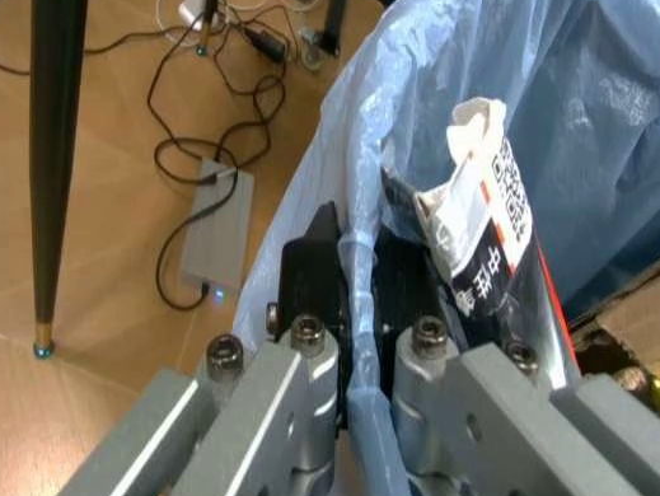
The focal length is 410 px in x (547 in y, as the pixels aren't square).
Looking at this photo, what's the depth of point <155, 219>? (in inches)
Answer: 37.0 inches
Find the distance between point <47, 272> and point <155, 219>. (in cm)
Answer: 35.5 centimetres
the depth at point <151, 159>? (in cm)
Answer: 100.3 centimetres
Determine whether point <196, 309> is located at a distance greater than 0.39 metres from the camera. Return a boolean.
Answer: true
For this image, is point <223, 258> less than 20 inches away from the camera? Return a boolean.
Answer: false
